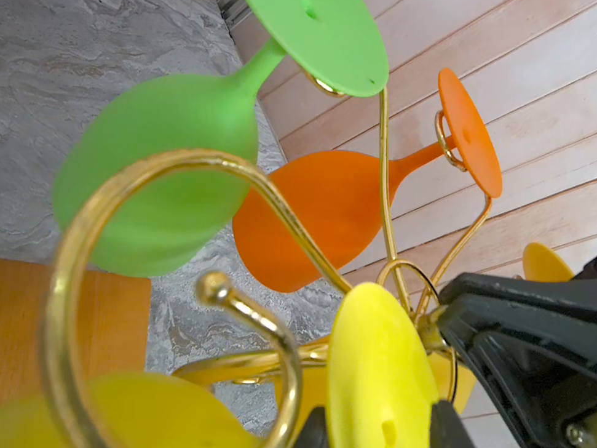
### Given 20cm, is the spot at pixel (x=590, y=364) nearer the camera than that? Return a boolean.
True

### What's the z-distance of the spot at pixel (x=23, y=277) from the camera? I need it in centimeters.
About 35.7cm.

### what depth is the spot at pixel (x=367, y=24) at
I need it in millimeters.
About 174mm.

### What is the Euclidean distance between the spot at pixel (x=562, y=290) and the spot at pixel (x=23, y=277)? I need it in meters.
About 0.366m.

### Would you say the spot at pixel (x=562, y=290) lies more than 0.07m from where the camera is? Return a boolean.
True

